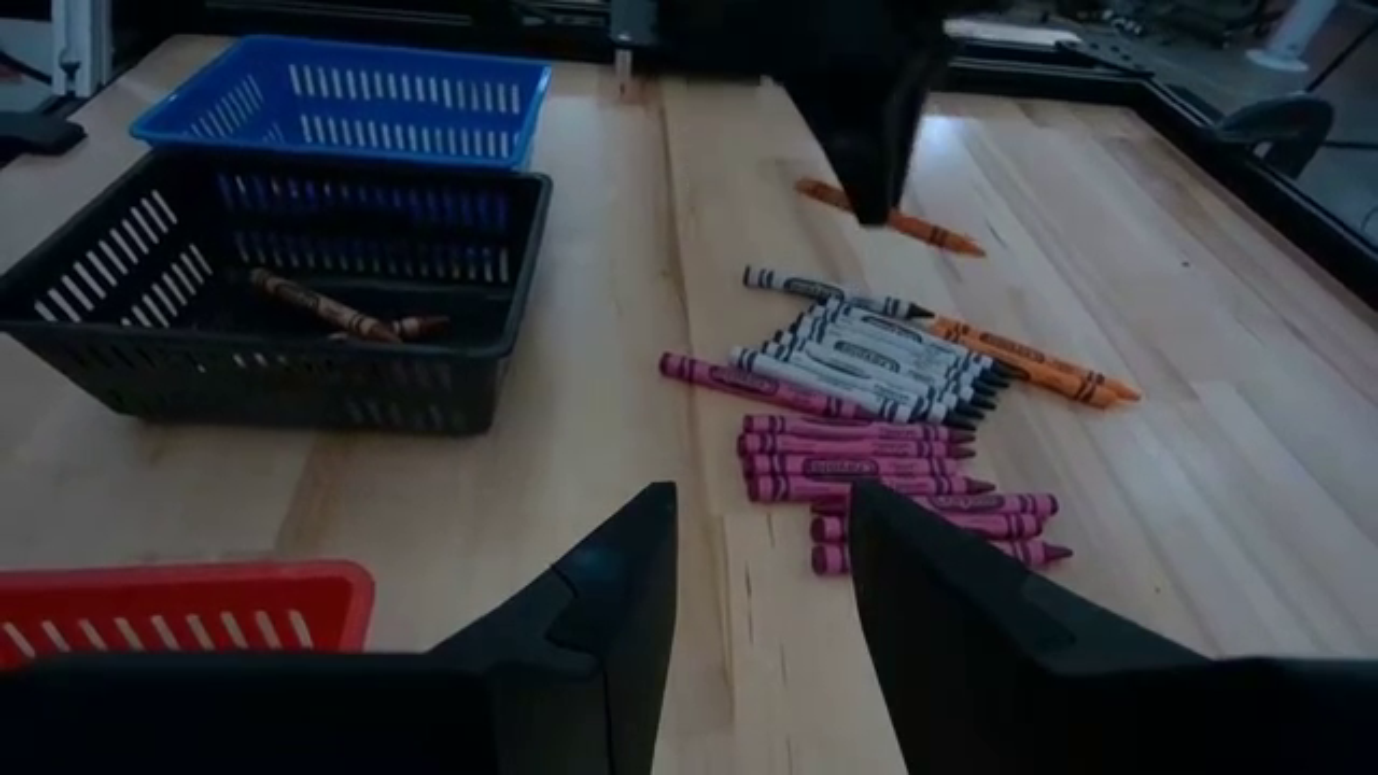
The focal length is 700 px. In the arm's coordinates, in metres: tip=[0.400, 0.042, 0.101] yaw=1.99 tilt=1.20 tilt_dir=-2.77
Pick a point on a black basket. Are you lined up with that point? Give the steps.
Black basket: at (132, 304)
Where the gripper would land if lowered vertically: (689, 768)
Offset right in the picture ≈ -0.205 m
Offset up in the picture ≈ 0.136 m
Picture right, in the arm's axes = (cos(yaw), sin(yaw)) = (cos(1.99), sin(1.99)) = (-0.407, 0.913)
Picture up, in the arm's axes = (-sin(yaw), cos(yaw)) = (-0.913, -0.407)
Move = offset right * picture right + offset up * picture up = -0.205 * (-0.407, 0.913) + 0.136 * (-0.913, -0.407) = (-0.041, -0.243) m
Target = tip + move = (0.400, 0.042) + (-0.041, -0.243) = (0.359, -0.201) m
Distance to move = sqrt((-0.041)^2 + (-0.243)^2) = 0.246 m
Lined up (within 0.02 m)? 0.246 >= 0.02, so no
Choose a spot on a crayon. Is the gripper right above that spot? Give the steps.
Crayon: at (685, 369)
Where the gripper would land if lowered vertically: (689, 768)
Offset right in the picture ≈ -0.004 m
Offset up in the picture ≈ 0.146 m
Picture right, in the arm's axes = (cos(yaw), sin(yaw)) = (cos(1.99), sin(1.99)) = (-0.407, 0.913)
Picture up, in the arm's axes = (-sin(yaw), cos(yaw)) = (-0.913, -0.407)
Move = offset right * picture right + offset up * picture up = -0.004 * (-0.407, 0.913) + 0.146 * (-0.913, -0.407) = (-0.132, -0.063) m
Target = tip + move = (0.400, 0.042) + (-0.132, -0.063) = (0.268, -0.021) m
Distance to move = sqrt((-0.132)^2 + (-0.063)^2) = 0.146 m
Lined up (within 0.02 m)? 0.146 >= 0.02, so no
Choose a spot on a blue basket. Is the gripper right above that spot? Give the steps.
Blue basket: at (293, 95)
Where the gripper would land if lowered vertically: (689, 768)
Offset right in the picture ≈ -0.213 m
Offset up in the picture ≈ 0.300 m
Picture right, in the arm's axes = (cos(yaw), sin(yaw)) = (cos(1.99), sin(1.99)) = (-0.407, 0.913)
Picture up, in the arm's axes = (-sin(yaw), cos(yaw)) = (-0.913, -0.407)
Move = offset right * picture right + offset up * picture up = -0.213 * (-0.407, 0.913) + 0.300 * (-0.913, -0.407) = (-0.187, -0.317) m
Target = tip + move = (0.400, 0.042) + (-0.187, -0.317) = (0.213, -0.275) m
Distance to move = sqrt((-0.187)^2 + (-0.317)^2) = 0.368 m
Lined up (within 0.02 m)? 0.368 >= 0.02, so no
